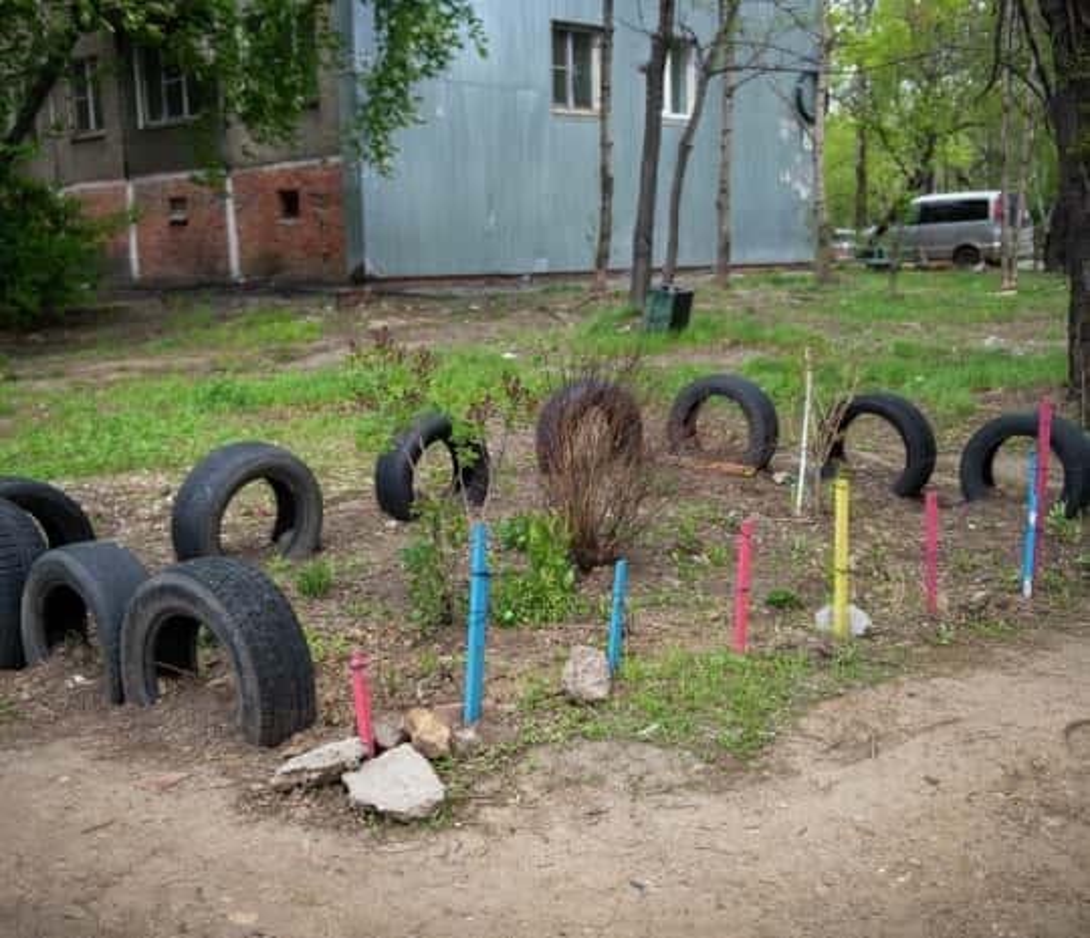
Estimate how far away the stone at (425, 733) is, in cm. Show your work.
Opposite edges: (428, 707), (428, 758)
True size ~ 17.1 cm
Size in the image = 758 - 707 = 51 px
Focal length ~ 1220 px
Distance = focal length * true size / size in the image = 1220 * 17.1 / 51 = 409.1 cm
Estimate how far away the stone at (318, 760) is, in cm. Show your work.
Opposite edges: (270, 784), (365, 746)
True size ~ 33.1 cm
Size in the image = sqrt((365 - 270)**2 + (784 - 746)**2) = 102 px
Distance = focal length * true size / size in the image = 1220 * 33.1 / 102 = 395.9 cm
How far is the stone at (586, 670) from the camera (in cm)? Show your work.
Opposite edges: (586, 645), (586, 703)
True size ~ 21.8 cm
Size in the image = 703 - 645 = 58 px
Distance = focal length * true size / size in the image = 1220 * 21.8 / 58 = 458.6 cm
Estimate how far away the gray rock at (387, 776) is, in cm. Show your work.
Opposite edges: (351, 804), (430, 763)
True size ~ 27.8 cm
Size in the image = sqrt((430 - 351)**2 + (804 - 763)**2) = 89 px
Distance = focal length * true size / size in the image = 1220 * 27.8 / 89 = 381.1 cm
